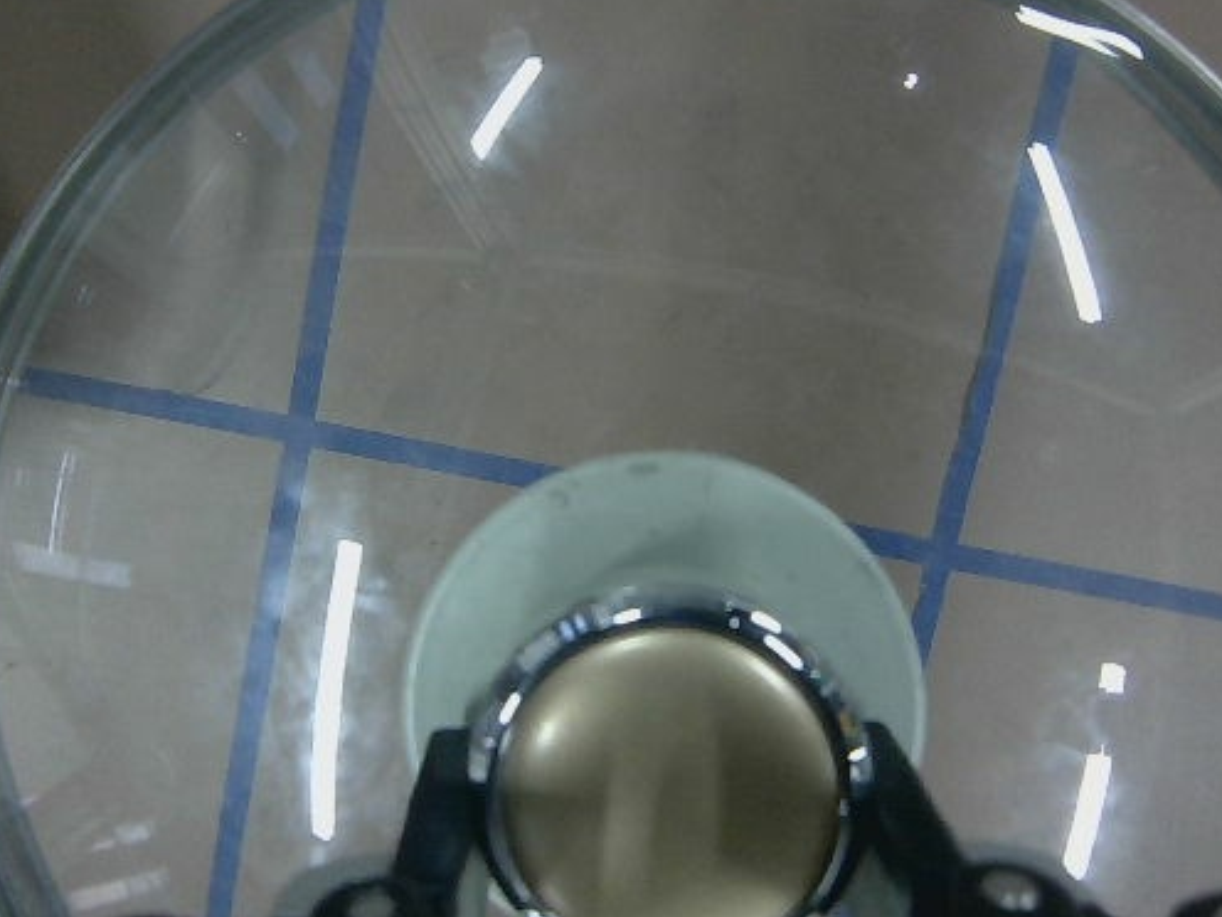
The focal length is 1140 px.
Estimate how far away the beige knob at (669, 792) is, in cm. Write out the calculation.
Actual span ≈ 4.1 cm
Endpoints: (498, 792), (838, 792)
Span in the image = 838 - 498 = 340 px
Distance from the camera = focal length · actual span / span in the image = 1140 · 4.1 / 340 = 13.7 cm
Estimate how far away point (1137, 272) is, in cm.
38.8
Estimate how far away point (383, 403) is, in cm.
39.9
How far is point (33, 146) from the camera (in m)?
0.39
